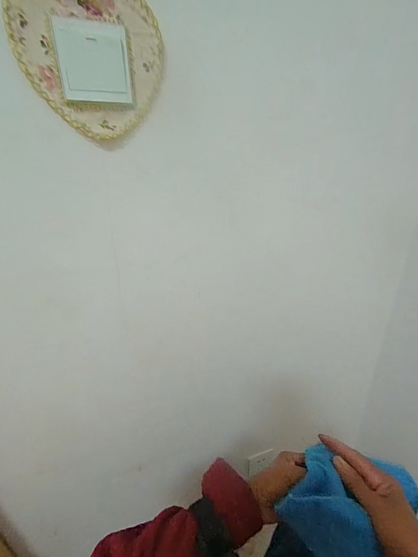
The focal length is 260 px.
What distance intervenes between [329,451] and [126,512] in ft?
1.867

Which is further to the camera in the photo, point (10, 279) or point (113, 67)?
point (10, 279)

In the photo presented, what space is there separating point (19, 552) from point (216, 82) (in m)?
1.202

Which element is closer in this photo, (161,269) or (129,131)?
(129,131)

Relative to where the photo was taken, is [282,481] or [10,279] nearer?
[282,481]

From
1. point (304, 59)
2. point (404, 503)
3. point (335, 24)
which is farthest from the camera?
point (304, 59)

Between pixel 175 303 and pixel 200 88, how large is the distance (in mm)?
575

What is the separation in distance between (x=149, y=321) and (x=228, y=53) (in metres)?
0.711

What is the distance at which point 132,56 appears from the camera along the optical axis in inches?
13.62

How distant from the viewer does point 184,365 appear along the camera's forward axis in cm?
78.2

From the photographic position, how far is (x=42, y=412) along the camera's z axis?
61.2 cm

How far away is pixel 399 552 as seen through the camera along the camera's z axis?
10.74 inches

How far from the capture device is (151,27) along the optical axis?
1.101 feet

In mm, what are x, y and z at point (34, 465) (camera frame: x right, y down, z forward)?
(-382, 411, 579)

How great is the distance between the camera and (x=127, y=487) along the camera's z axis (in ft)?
2.129

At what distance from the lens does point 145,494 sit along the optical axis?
66.2 cm

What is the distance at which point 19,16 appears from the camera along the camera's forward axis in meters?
0.297

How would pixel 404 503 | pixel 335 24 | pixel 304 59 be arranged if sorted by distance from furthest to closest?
pixel 304 59 > pixel 335 24 > pixel 404 503

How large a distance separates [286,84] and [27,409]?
3.203ft

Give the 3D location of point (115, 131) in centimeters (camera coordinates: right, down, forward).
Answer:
(-13.0, -20.3, 36.4)

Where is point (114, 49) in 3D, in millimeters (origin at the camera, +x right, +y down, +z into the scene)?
(-117, -285, 327)

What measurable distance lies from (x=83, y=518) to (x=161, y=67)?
919 mm

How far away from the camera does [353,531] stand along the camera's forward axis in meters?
0.291
